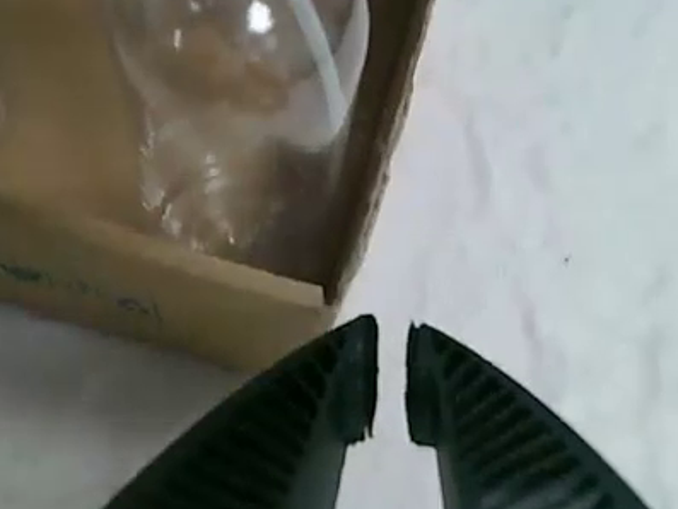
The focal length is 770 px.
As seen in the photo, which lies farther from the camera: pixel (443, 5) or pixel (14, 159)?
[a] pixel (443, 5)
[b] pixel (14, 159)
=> a
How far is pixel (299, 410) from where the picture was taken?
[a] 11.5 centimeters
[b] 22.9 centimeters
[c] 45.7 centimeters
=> a
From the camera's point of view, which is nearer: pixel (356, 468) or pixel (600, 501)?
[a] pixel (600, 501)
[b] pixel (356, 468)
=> a
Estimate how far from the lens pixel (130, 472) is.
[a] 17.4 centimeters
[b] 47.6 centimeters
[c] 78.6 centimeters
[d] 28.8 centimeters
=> a
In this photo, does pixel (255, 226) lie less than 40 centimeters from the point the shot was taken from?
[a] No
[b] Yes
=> b
